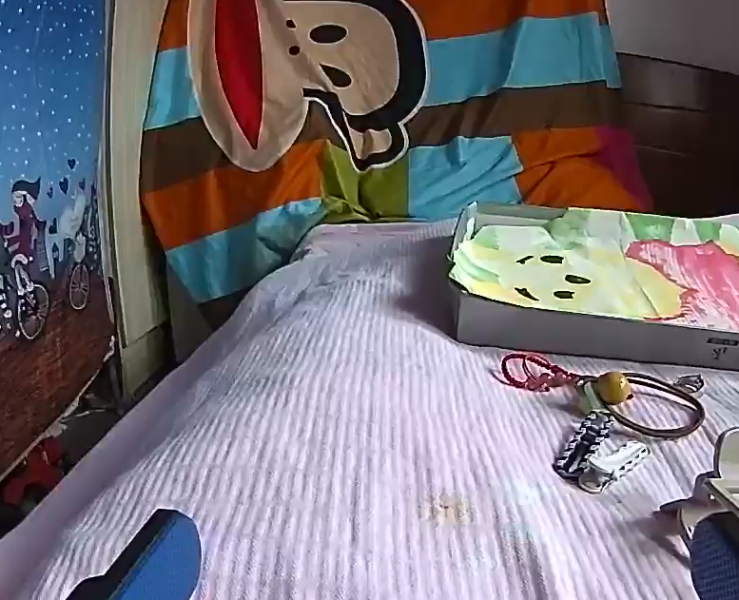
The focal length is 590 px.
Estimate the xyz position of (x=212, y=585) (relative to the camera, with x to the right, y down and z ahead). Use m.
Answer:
(-0.049, 0.084, 0.157)

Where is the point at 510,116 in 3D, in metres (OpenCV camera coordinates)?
(0.356, -0.486, 1.452)

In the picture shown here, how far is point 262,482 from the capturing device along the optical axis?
204 millimetres

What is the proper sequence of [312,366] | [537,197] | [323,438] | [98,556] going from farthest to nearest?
[537,197]
[312,366]
[323,438]
[98,556]

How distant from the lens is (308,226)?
52.37 inches

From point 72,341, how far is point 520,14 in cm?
137.7

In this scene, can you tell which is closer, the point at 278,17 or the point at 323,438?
the point at 323,438

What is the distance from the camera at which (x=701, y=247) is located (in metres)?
0.53

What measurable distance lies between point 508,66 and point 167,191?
3.064 feet

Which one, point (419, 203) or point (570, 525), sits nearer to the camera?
point (570, 525)

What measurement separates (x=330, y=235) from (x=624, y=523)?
3.647 feet

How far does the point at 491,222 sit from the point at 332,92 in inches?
39.49

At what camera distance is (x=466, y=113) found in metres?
1.46

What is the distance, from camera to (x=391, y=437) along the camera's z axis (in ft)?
0.77

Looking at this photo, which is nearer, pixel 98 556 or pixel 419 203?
pixel 98 556

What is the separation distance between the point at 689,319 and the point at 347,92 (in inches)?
48.95

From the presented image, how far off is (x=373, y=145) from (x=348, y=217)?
22.7 cm

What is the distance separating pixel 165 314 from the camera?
4.981 feet

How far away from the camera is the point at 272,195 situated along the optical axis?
1324 millimetres

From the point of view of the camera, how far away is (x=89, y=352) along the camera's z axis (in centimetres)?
109.9

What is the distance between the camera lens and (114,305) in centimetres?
131.7

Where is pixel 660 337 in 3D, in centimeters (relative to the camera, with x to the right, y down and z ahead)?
(18.4, 2.2, 33.9)

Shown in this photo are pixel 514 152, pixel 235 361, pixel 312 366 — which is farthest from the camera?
pixel 514 152
